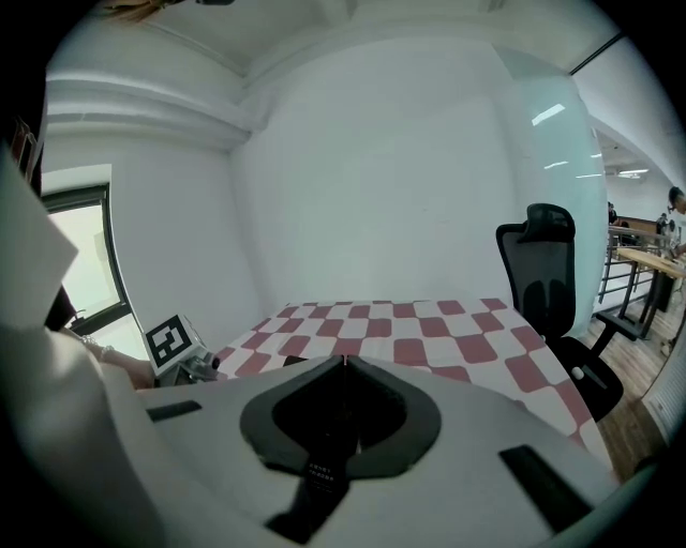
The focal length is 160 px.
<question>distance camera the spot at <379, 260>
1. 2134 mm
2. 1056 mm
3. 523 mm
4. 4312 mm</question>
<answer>2.</answer>
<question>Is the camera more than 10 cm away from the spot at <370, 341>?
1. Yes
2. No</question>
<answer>1.</answer>
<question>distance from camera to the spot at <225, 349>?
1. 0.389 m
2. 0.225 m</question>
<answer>1.</answer>
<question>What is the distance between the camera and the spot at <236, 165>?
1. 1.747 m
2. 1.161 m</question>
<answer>2.</answer>
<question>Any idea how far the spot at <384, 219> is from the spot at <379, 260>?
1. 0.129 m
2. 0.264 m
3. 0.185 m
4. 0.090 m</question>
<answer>2.</answer>
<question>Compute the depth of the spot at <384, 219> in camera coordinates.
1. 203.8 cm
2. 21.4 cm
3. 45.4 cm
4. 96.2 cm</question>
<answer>4.</answer>
